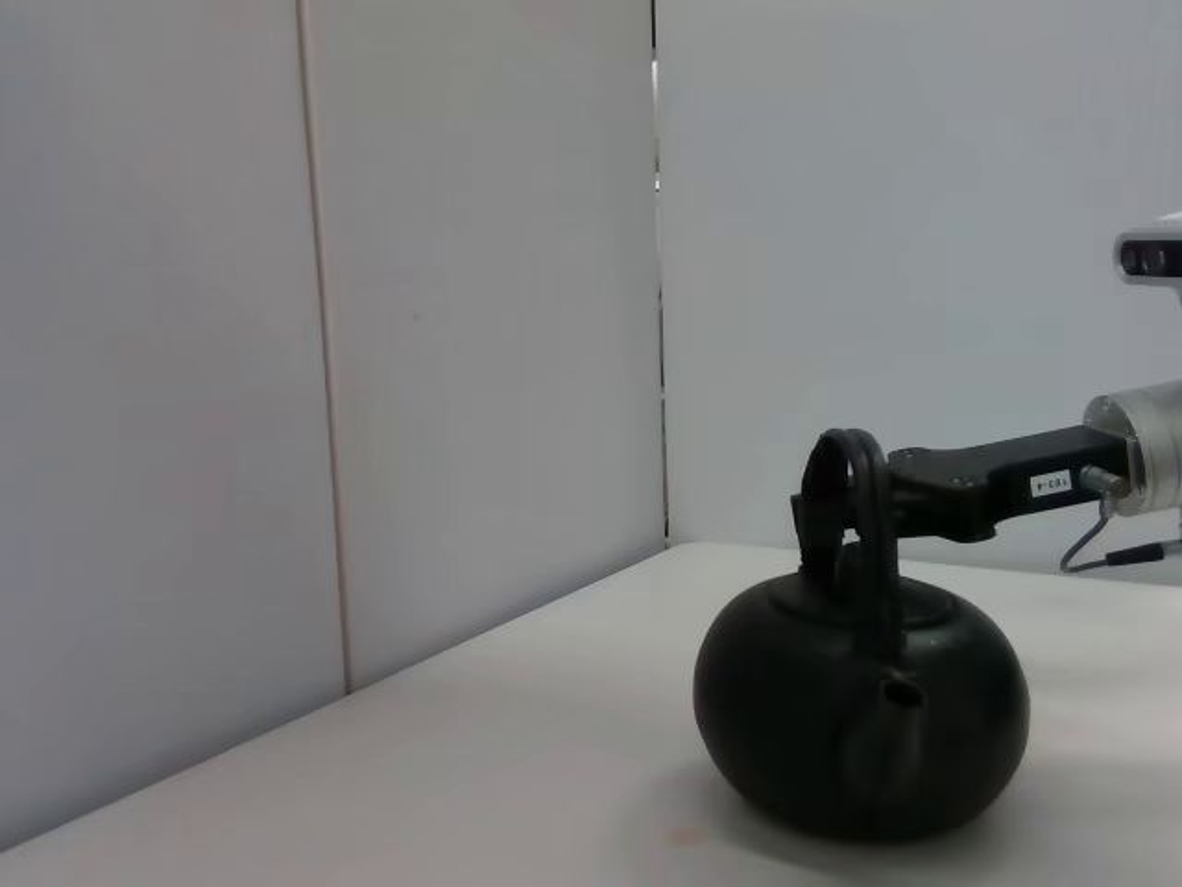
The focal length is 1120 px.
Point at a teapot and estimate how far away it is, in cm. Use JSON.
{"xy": [863, 701], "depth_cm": 41.5}
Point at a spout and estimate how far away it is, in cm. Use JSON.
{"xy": [883, 743], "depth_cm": 41.6}
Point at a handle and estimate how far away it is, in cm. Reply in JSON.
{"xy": [846, 461], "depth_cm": 44.4}
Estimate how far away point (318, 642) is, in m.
0.624
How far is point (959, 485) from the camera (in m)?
0.479
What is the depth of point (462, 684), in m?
0.649
